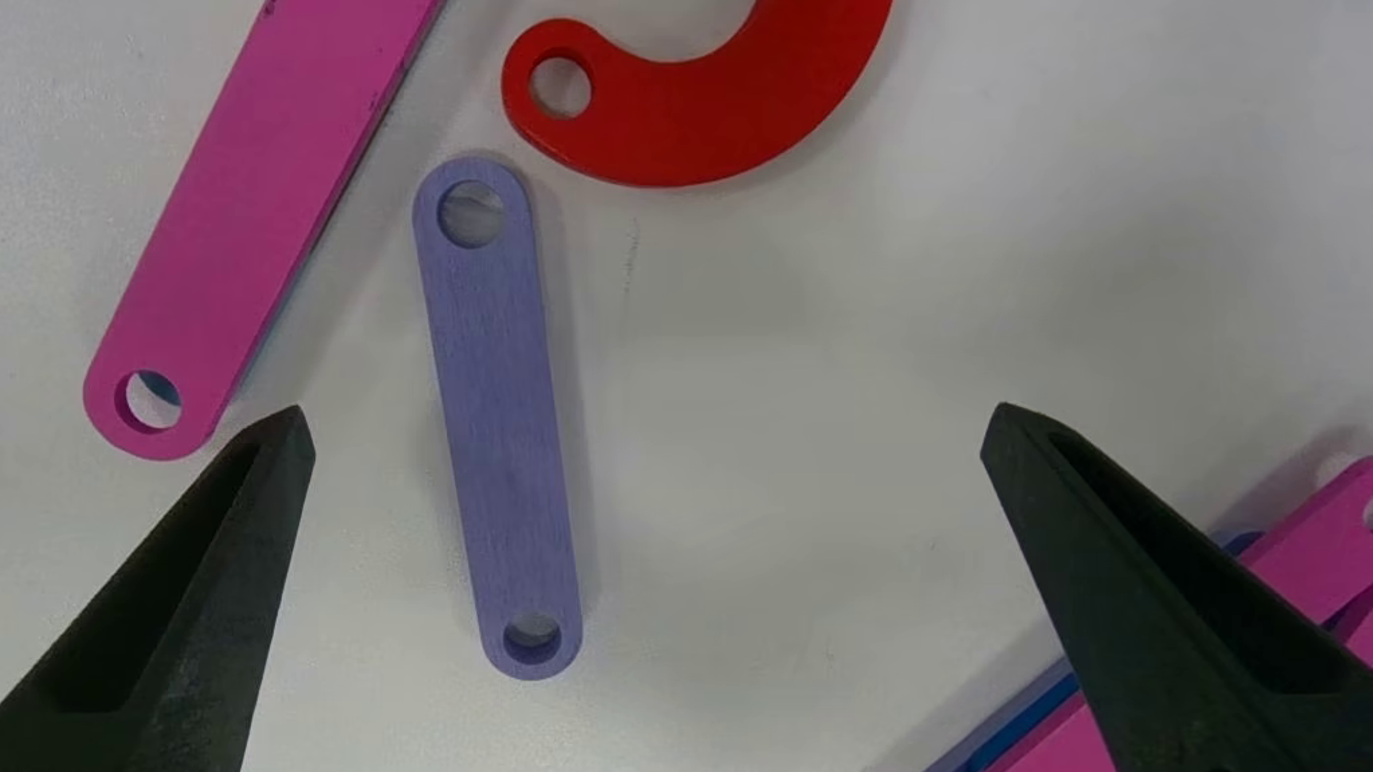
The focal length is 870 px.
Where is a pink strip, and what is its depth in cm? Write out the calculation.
Pixel: (255, 214)
Opposite edges: (184, 167), (317, 238)
Size in pixels = √((317 - 184)² + (238 - 167)²) = 151 px
True size ≈ 2.1 cm
Depth = focal length × true size / size in pixels = 870 × 2.1 / 151 = 12.1 cm
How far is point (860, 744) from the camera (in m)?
0.17
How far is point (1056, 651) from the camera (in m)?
0.17
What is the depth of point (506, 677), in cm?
16.0
